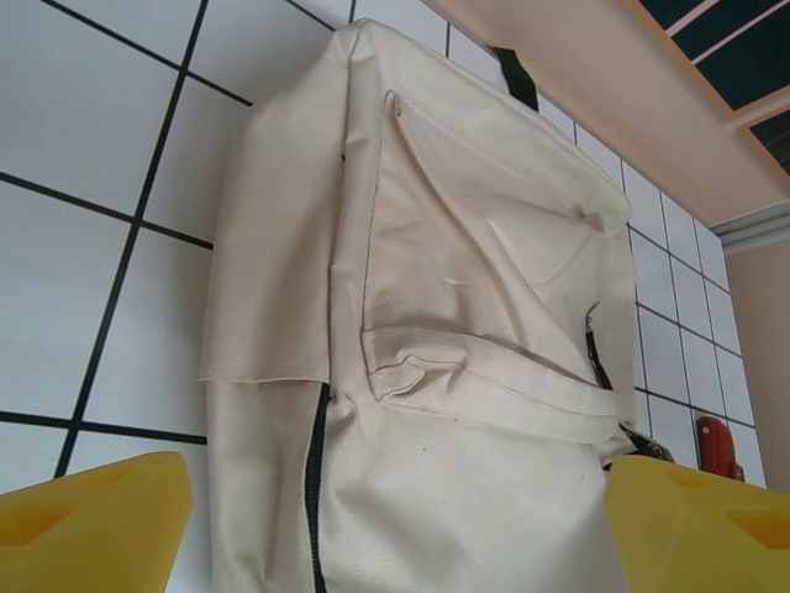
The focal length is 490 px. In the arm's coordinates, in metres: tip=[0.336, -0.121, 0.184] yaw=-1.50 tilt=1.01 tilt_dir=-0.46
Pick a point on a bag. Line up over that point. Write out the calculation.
Bag: at (469, 308)
Where the gripper would land: (161, 478)
Offset right in the image ≈ 0.132 m
Offset up in the image ≈ 0.091 m
Image right, in the arm's axes = (cos(yaw), sin(yaw)) = (cos(-1.50), sin(-1.50)) = (0.071, -0.997)
Image up, in the arm's axes = (-sin(yaw), cos(yaw)) = (0.997, 0.071)
Move = offset right * image right + offset up * image up = 0.132 * (0.071, -0.997) + 0.091 * (0.997, 0.071) = (0.100, -0.125) m
New position = tip + move = (0.336, -0.121) + (0.100, -0.125) = (0.436, -0.246) m
Distance to move = sqrt(0.100^2 + (-0.125)^2) = 0.160 m
Already lined up (within 0.02 m)? 0.160 >= 0.02, so no
